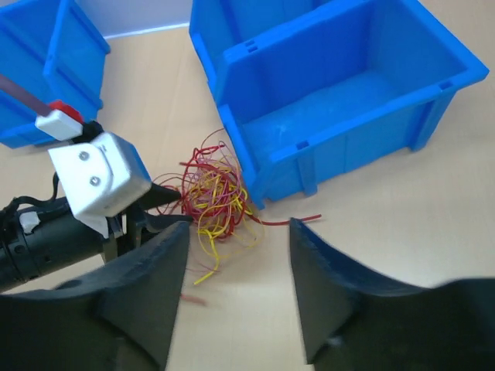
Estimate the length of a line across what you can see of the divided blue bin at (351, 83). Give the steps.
Real size: about 24.4 cm
Opposite edges: (230, 135), (457, 40)
Apparent size = sqrt((457 - 230)^2 + (135 - 40)^2) = 246 px
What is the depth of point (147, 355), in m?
0.089
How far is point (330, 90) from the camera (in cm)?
42.1
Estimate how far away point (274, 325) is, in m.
0.324
